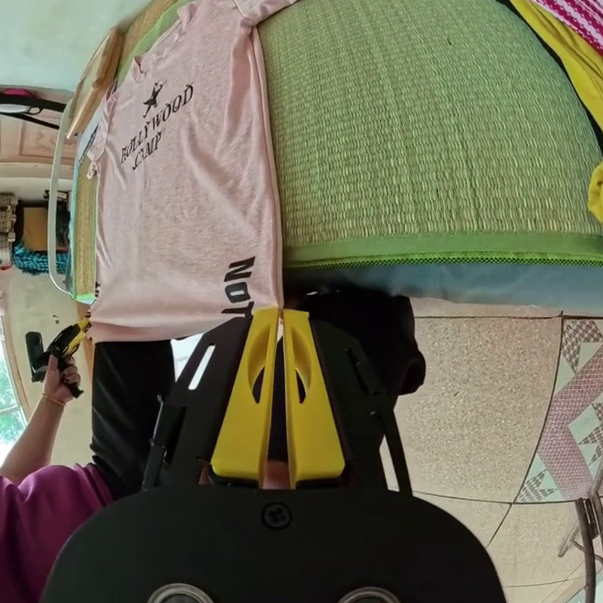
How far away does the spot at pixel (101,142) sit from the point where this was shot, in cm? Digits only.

47.0

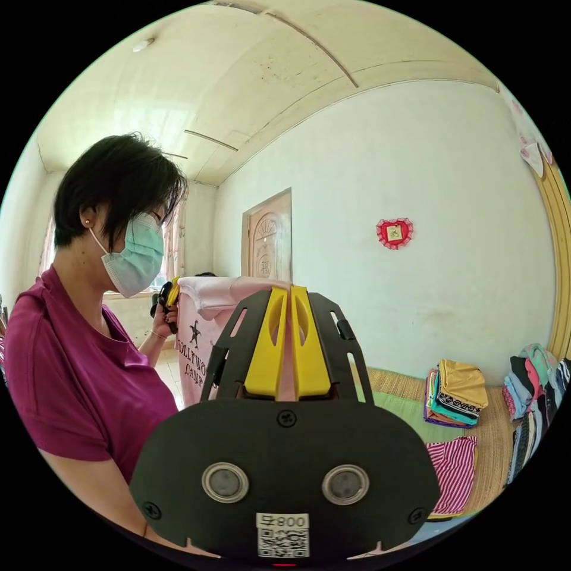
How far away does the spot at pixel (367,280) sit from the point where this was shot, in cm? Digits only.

112.3

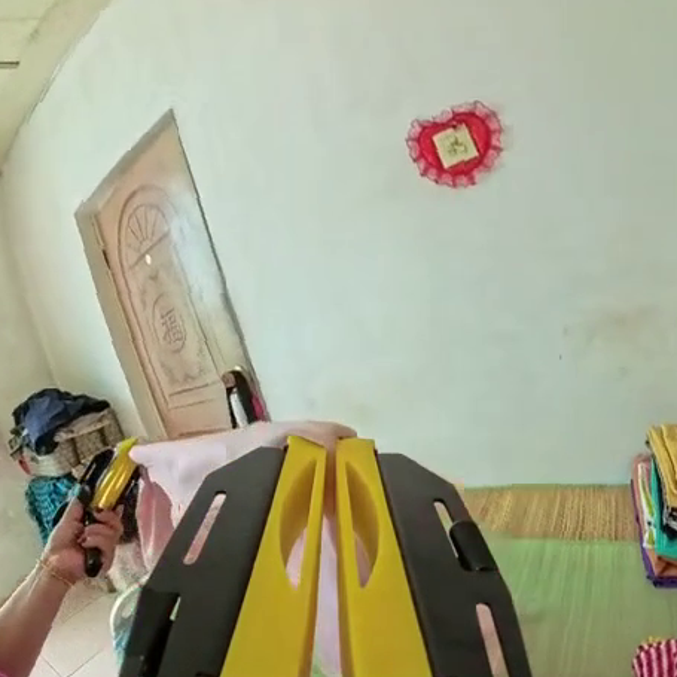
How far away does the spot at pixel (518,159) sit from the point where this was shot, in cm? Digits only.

100.0

